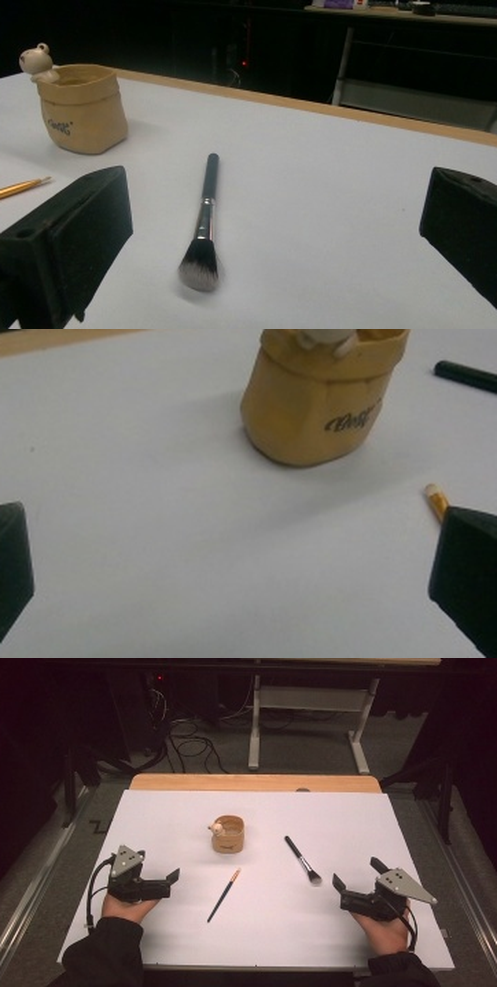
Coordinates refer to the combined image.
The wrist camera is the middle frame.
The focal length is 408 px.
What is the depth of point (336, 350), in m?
0.19
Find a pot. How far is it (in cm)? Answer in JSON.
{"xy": [323, 385], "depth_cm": 20.8}
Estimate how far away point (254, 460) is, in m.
0.25
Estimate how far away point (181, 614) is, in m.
0.18
